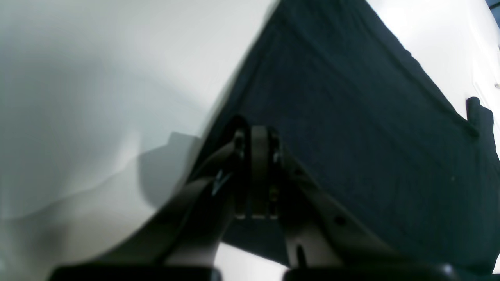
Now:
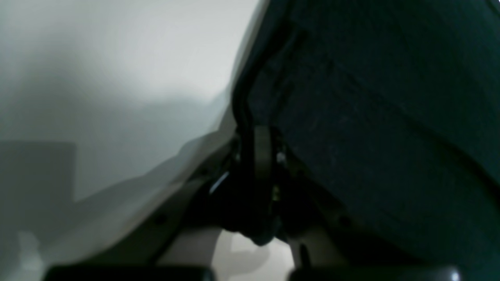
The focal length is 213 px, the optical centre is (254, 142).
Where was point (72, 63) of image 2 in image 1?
out of view
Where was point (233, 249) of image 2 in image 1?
out of view
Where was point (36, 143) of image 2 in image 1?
out of view
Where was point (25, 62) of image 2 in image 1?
out of view
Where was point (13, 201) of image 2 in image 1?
out of view
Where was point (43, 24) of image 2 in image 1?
out of view
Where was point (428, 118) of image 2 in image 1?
hidden
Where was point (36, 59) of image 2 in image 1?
out of view
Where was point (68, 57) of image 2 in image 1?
out of view
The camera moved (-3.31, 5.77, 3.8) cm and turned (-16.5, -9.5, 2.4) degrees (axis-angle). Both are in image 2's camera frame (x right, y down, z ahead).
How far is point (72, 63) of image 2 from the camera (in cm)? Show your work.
In image 1: out of view, so can't triangulate
Depth: about 10.6 cm
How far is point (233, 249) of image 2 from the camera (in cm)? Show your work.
In image 1: out of view, so can't triangulate
Depth: about 13.2 cm
